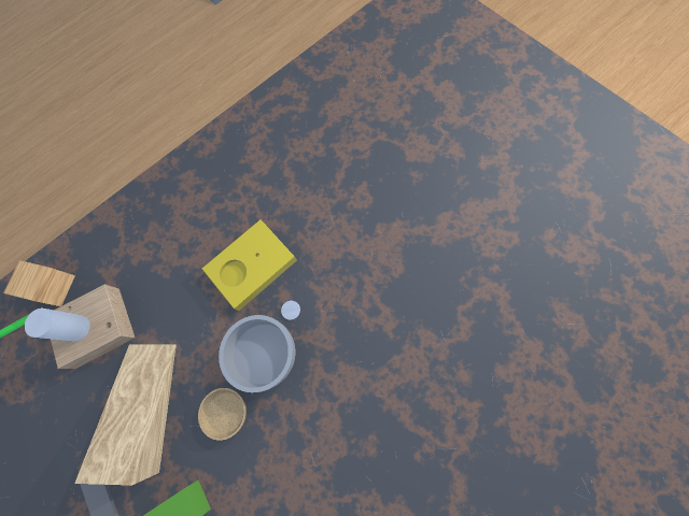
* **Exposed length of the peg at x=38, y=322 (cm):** 5.3
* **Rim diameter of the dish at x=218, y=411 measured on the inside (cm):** 5.0
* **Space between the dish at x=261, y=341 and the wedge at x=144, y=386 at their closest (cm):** 6.9
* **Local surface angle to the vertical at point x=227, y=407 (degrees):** 90
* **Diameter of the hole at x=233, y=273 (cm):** 3.4
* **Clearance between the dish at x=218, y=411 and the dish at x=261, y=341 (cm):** 0.8
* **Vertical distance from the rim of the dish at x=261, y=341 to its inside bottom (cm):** 2.6
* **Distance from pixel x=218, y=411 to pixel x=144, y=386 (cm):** 8.8
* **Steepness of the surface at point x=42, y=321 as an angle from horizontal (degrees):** 0
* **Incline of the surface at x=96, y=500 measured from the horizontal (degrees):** 0
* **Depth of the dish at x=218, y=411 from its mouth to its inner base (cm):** 1.0
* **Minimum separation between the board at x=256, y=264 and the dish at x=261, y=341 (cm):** 2.0
